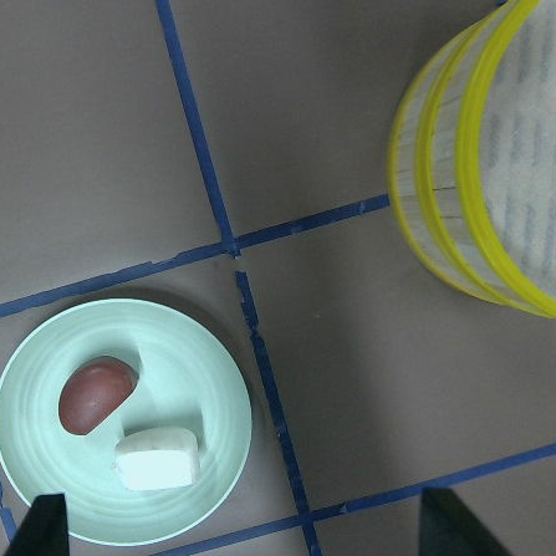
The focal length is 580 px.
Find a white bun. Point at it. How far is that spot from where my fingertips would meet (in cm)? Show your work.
Where the fingertips would meet: at (239, 507), depth ~ 16.0 cm
White bun: at (157, 458), depth ~ 43.0 cm
Ahead = object depth - fingertip depth = 43.0 - 16.0 = 27.0 cm
Right of the fingertips ~ -4.1 cm
Down from the fingertips ~ 6.2 cm
Distance = sqrt(ahead**2 + right**2 + down**2) = sqrt(27.0**2 + (-4.1)**2 + 6.2**2) = 28.0 cm
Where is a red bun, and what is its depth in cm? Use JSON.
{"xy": [97, 394], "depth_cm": 42.5}
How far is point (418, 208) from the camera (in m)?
0.394
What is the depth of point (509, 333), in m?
0.468
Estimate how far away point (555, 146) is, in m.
0.348
